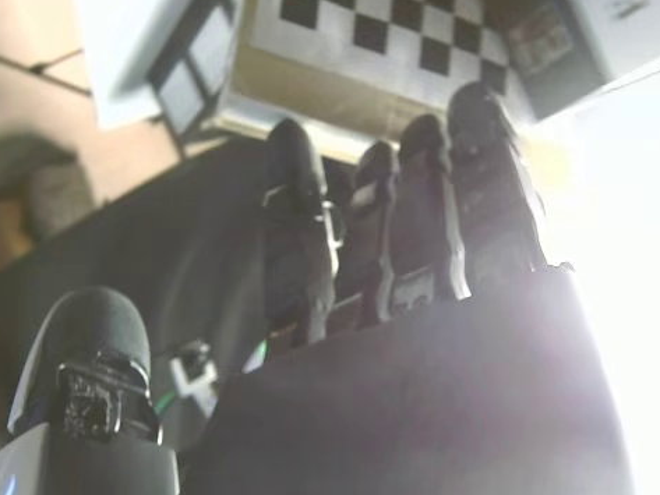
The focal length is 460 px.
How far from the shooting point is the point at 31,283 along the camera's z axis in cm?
95.8

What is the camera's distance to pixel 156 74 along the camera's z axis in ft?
1.676

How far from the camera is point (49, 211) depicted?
198.4 cm

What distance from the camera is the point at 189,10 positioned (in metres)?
0.444

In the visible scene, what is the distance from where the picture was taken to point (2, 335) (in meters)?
0.964

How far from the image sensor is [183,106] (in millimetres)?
498

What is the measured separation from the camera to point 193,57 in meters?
0.461

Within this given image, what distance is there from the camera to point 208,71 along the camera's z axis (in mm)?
451
